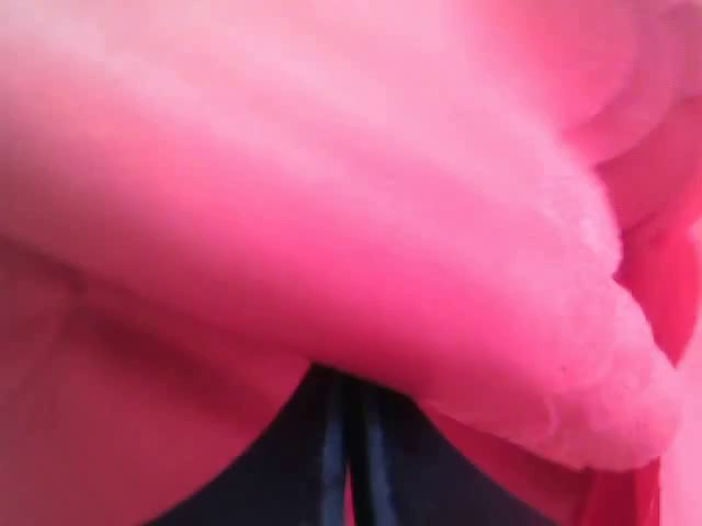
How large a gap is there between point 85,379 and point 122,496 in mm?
30

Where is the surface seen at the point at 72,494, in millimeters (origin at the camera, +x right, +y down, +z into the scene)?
(-65, 61, 129)

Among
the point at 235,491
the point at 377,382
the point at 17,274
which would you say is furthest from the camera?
the point at 17,274

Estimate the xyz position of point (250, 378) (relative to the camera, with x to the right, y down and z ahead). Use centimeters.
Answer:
(-2.6, 3.7, 14.4)

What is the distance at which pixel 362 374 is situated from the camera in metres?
0.10

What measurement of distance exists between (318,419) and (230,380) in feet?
0.21

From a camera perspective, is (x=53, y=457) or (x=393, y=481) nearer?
(x=393, y=481)

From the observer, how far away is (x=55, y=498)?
0.13m

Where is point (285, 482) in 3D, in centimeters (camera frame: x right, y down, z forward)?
(-0.8, 3.0, 6.7)

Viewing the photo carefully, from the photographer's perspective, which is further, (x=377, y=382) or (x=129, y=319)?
(x=129, y=319)

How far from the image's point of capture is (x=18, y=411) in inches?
4.93

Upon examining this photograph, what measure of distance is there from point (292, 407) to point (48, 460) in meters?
0.08

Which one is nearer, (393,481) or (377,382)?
(393,481)

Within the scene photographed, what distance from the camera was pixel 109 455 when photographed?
0.433 feet

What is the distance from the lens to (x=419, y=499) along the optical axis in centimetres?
6.3

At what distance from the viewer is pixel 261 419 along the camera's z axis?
14.4 cm

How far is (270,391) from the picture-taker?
0.15 m

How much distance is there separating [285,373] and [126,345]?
41 mm

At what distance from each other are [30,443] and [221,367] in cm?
4.5

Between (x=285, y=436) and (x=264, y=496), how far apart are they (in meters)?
0.02

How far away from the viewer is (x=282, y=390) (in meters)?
0.15

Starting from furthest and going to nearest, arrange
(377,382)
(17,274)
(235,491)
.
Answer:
(17,274)
(377,382)
(235,491)

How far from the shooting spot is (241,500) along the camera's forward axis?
62mm
